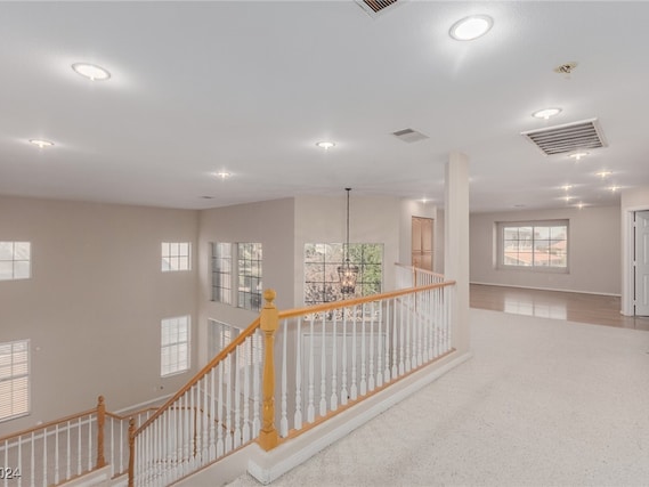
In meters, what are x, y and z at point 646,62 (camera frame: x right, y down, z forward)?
(1.95, -1.10, 2.12)

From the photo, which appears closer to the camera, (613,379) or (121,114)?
(121,114)

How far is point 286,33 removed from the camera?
5.99ft

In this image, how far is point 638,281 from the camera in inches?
275

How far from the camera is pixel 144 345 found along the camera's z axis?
9272 mm

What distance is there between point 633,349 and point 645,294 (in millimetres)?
3098

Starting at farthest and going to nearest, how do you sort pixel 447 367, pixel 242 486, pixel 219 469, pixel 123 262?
pixel 123 262 > pixel 447 367 > pixel 219 469 > pixel 242 486

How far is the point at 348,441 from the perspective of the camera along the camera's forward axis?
254 cm

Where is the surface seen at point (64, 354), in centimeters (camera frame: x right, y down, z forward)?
(-605, 257, 799)

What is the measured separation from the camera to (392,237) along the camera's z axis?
8.27 m

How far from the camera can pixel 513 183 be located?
637cm

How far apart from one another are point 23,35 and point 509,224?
12.8m

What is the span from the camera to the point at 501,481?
2.10 metres

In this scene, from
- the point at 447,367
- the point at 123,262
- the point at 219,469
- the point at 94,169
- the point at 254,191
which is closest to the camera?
the point at 219,469

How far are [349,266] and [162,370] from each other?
20.3 ft

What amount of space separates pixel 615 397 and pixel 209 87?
14.5 feet

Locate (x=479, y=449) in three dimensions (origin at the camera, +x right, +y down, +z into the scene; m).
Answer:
(1.08, 1.43, 2.42)

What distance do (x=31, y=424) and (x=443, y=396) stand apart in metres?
8.97

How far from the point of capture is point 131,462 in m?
4.90

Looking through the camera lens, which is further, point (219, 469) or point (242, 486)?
point (219, 469)

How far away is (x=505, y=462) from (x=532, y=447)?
1.00 feet

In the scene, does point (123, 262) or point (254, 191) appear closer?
point (254, 191)

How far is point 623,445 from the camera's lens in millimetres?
2460
